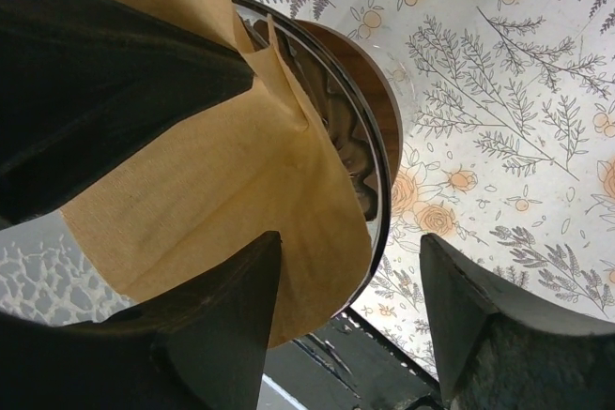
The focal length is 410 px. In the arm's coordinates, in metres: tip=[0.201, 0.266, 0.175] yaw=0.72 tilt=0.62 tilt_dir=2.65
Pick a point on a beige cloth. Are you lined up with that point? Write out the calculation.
Beige cloth: at (238, 175)
Where the gripper would land if it went straight down: (349, 239)
Offset right in the image ~ -0.041 m
Offset up in the image ~ 0.023 m
Image right, in the arm's axes = (cos(yaw), sin(yaw)) = (cos(0.72), sin(0.72)) = (0.752, 0.659)
Image up, in the arm's axes = (-sin(yaw), cos(yaw)) = (-0.659, 0.752)
Move = offset right * image right + offset up * image up = -0.041 * (0.752, 0.659) + 0.023 * (-0.659, 0.752) = (-0.046, -0.010) m
New position = tip + move = (0.201, 0.266) + (-0.046, -0.010) = (0.155, 0.256) m
Length of the move = sqrt((-0.046)**2 + (-0.010)**2) = 0.047 m
Lined up (within 0.02 m)? 0.047 >= 0.02, so no
